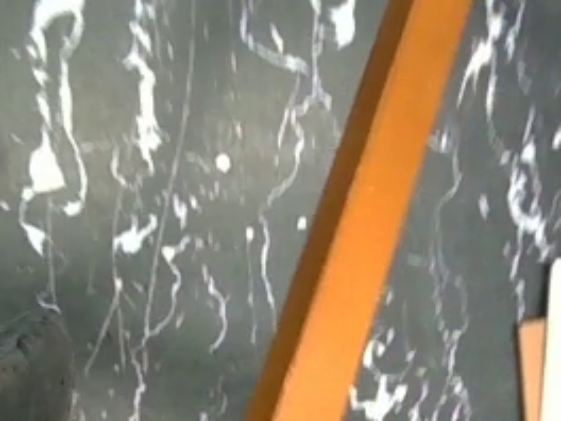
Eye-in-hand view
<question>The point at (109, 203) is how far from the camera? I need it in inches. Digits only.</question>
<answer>16.6</answer>
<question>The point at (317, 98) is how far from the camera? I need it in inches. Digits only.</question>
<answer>17.8</answer>
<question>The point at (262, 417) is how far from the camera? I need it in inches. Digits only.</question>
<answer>9.9</answer>
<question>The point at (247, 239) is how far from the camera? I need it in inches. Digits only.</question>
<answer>17.4</answer>
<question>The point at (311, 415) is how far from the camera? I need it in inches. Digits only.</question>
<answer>9.9</answer>
